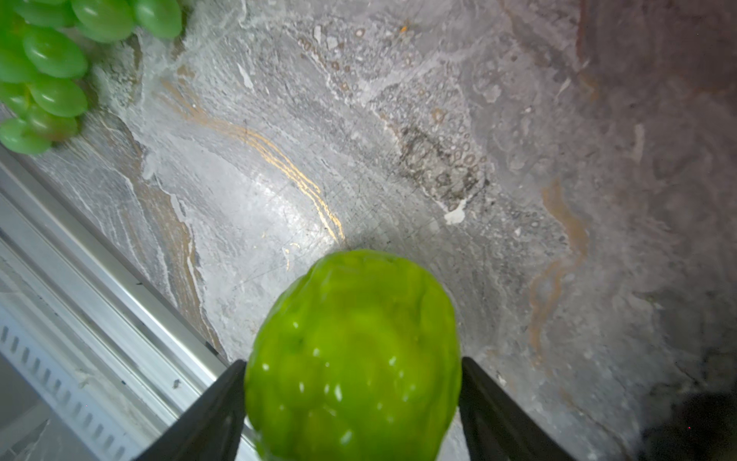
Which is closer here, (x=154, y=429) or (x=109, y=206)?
(x=109, y=206)

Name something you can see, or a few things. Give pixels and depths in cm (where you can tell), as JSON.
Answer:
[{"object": "bumpy lime-green fruit", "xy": [354, 315]}, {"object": "table", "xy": [399, 140], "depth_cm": 11.2}]

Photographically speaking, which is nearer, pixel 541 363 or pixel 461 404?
pixel 461 404

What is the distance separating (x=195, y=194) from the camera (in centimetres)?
13.8

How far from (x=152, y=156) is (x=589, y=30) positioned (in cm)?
20.1

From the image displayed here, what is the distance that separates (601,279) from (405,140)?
9.6 centimetres

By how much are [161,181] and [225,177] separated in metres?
0.041

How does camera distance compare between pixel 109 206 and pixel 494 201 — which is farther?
pixel 109 206

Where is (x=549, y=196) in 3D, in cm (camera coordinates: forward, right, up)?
(10.3, 7.8, 1.2)

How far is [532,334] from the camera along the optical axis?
114 millimetres

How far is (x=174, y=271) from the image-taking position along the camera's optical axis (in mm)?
151

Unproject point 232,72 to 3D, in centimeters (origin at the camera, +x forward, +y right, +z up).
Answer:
(12.2, -5.8, 6.8)

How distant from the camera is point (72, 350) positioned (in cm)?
18.2

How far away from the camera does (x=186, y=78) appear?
0.128m

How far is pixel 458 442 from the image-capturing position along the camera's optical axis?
0.131m

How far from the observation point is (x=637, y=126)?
0.307ft

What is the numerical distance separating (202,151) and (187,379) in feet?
0.430

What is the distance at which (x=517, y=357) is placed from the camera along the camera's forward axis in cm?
11.7
